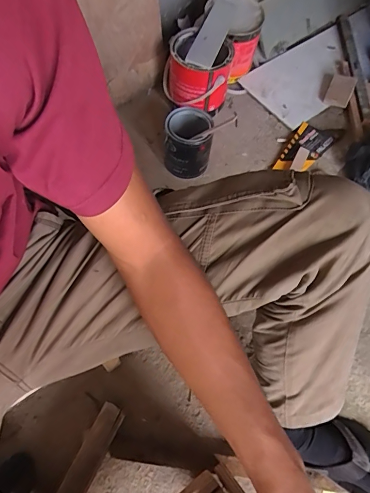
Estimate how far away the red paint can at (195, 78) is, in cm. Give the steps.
Edge pixels: (195, 28), (179, 106)
True size ≈ 20.1 cm
Apparent size = √((195 − 179)² + (106 − 28)²) = 80 px
Focal length ≈ 370 px
Distance = focal length × true size ÷ apparent size = 370 × 20.1 ÷ 80 = 93.0 cm
